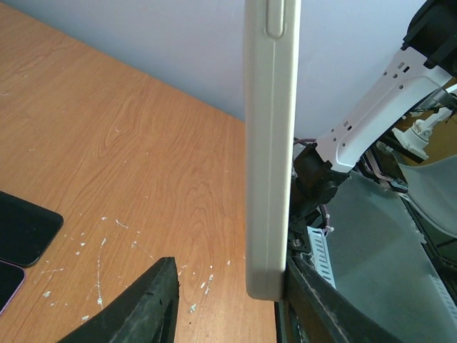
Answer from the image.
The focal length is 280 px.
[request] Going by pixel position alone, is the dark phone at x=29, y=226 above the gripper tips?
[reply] yes
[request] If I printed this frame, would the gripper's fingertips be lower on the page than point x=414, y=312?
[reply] no
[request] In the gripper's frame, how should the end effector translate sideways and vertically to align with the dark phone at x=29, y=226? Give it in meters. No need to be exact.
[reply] 0.23 m left / 0.12 m down
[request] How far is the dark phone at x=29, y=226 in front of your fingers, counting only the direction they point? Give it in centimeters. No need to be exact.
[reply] about 18 cm
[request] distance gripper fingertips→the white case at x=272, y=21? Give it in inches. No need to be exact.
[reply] about 3 in
